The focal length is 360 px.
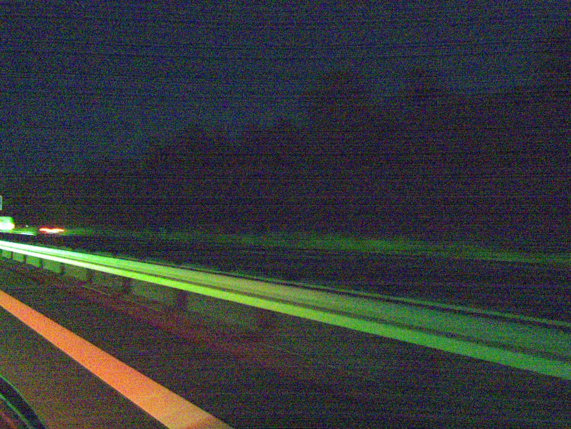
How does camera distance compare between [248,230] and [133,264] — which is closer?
[133,264]

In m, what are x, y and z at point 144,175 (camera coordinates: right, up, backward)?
(-27.32, 7.34, -69.38)

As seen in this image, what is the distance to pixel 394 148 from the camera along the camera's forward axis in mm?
27772

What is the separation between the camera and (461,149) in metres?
26.1

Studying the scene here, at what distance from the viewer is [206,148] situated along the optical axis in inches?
2067

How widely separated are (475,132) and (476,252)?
11434 mm

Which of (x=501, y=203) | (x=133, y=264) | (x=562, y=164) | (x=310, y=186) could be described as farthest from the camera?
(x=310, y=186)

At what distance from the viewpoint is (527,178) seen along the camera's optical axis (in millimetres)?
21670

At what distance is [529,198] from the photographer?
73.2 feet

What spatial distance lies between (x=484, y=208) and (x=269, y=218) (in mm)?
20581

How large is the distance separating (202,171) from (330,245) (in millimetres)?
31250

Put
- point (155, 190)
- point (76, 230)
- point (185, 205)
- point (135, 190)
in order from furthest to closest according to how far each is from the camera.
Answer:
point (76, 230), point (135, 190), point (155, 190), point (185, 205)

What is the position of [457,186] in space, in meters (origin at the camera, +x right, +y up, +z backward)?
(12.17, 1.91, -25.08)

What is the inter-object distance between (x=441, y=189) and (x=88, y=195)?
216ft

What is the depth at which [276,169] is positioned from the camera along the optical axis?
39437 mm

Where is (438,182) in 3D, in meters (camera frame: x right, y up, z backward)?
(10.97, 2.21, -25.40)

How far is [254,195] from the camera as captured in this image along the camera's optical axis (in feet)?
135

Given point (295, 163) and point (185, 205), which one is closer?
point (295, 163)

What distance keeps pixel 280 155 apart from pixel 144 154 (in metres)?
27.8

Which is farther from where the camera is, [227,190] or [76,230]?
[76,230]

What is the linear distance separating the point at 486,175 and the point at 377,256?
9.92 m

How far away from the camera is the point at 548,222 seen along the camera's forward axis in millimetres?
21506

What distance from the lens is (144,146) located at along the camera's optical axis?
5743 cm
